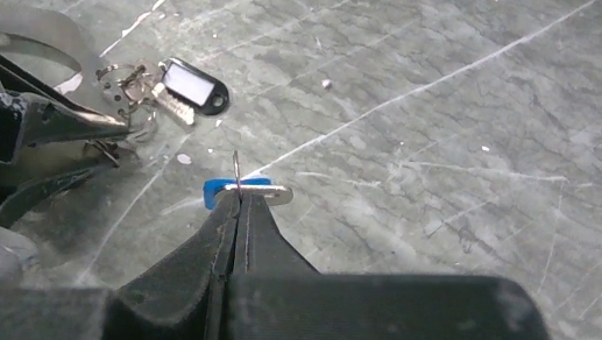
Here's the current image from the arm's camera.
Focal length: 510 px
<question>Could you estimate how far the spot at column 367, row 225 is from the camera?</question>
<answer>About 0.278 metres from the camera.</answer>
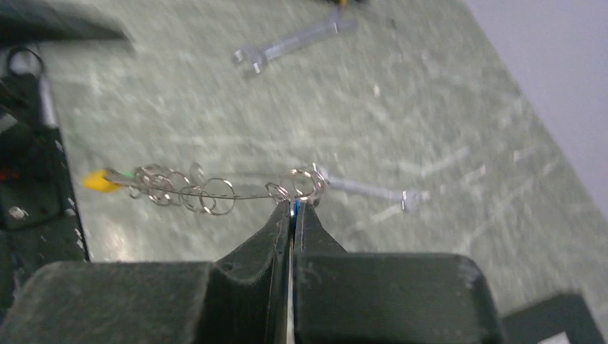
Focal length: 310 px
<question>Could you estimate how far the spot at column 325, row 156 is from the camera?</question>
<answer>About 0.440 metres from the camera.</answer>
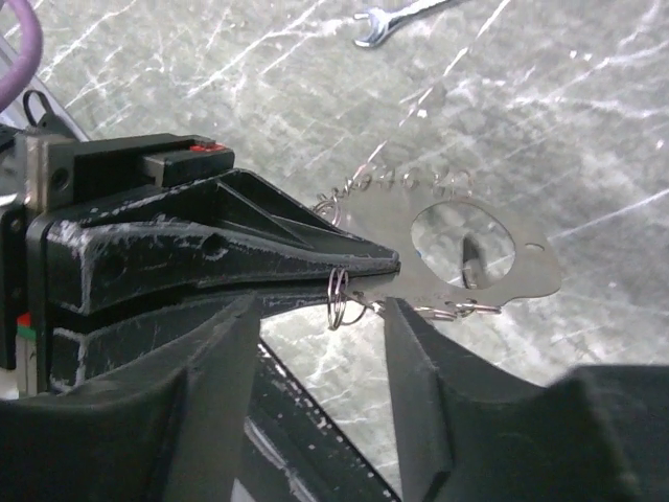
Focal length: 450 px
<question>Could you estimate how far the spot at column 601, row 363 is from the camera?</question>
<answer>About 0.341 metres from the camera.</answer>
